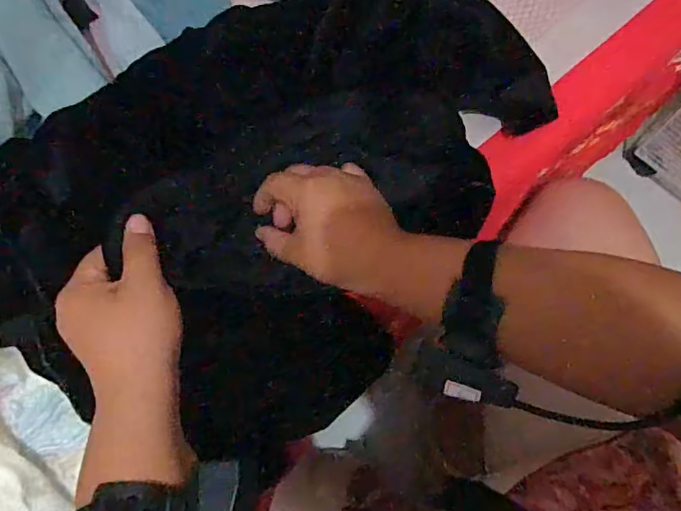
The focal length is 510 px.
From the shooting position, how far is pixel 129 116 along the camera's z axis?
0.452m

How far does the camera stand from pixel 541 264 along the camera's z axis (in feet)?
1.117

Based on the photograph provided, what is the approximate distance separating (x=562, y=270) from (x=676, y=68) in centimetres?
46.6

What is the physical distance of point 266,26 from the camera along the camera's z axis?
0.447 metres

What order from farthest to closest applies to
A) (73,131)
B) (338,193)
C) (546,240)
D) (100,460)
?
1. (546,240)
2. (73,131)
3. (338,193)
4. (100,460)

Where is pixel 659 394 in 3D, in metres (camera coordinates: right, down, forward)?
(0.190, 0.080, 0.300)

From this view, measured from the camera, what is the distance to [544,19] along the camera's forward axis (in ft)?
1.590

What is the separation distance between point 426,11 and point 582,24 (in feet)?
0.514

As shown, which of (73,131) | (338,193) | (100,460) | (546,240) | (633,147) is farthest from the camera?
(633,147)

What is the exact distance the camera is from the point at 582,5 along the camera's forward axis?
0.475 meters

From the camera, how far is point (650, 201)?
95.2 cm

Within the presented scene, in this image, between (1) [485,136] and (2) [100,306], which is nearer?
(2) [100,306]

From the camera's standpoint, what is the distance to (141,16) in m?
0.473

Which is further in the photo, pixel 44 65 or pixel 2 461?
pixel 44 65

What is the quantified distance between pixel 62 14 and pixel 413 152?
1.138ft

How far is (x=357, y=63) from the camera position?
45.6 centimetres

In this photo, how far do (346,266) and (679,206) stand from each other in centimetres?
82.6

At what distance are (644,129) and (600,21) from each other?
47.1 centimetres

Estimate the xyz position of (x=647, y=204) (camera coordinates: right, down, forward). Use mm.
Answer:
(606, -105, 963)

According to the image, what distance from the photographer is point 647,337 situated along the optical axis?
0.295m

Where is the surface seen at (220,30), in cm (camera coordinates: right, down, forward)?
(-10.3, -19.8, 43.5)

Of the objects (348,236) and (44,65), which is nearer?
(348,236)

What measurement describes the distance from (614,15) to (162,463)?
21.07 inches
